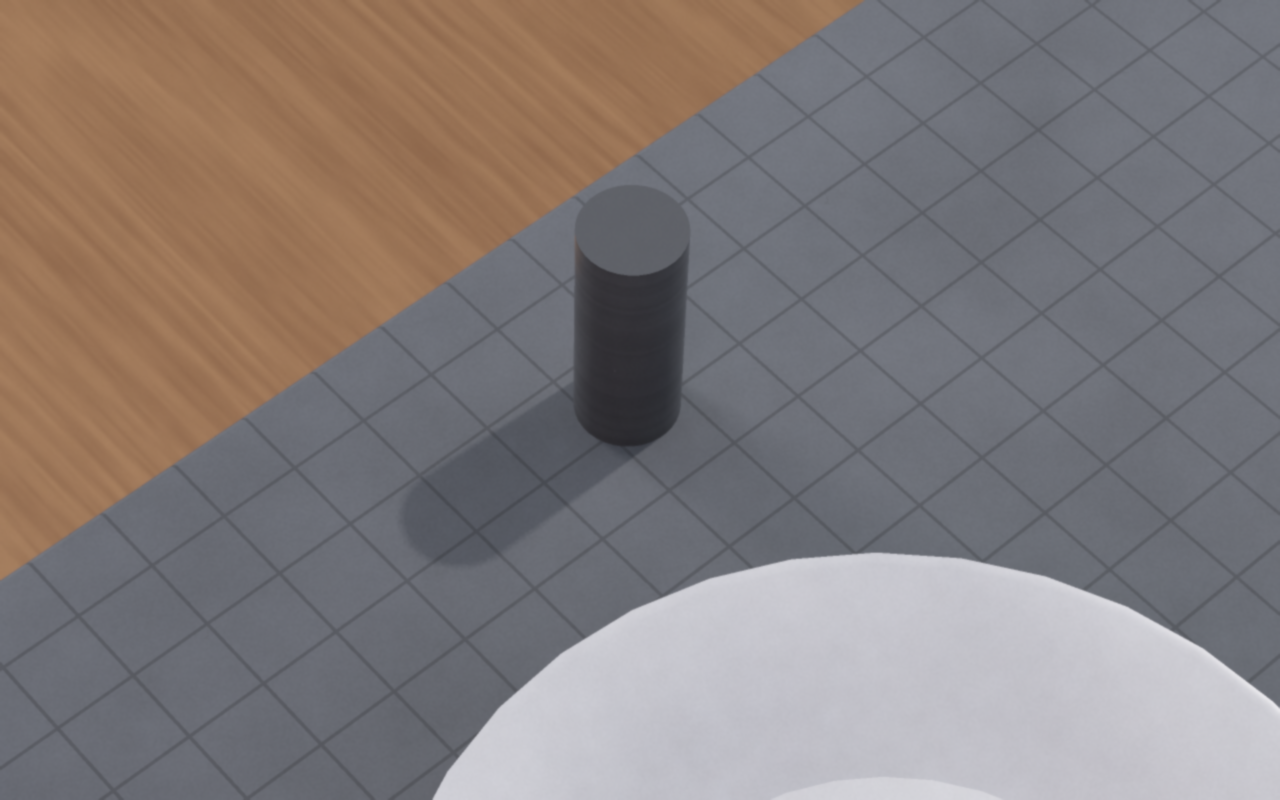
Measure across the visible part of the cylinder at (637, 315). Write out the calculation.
Real size ≈ 2.4 cm
Edges: (574, 314), (685, 317)
Apparent size = √((685 - 574)² + (317 - 314)²) = 111 px
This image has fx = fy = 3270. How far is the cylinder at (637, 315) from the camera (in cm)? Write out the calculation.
Depth = focal length · real size / apparent size = 3270 · 2.4 / 111 = 70.7 cm
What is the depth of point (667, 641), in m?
0.681
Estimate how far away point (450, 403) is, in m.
0.737
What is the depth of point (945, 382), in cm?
74.4
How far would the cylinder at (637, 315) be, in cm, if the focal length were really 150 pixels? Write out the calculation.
Depth = focal length · real size / apparent size = 150 · 2.4 / 111 = 3.2 cm
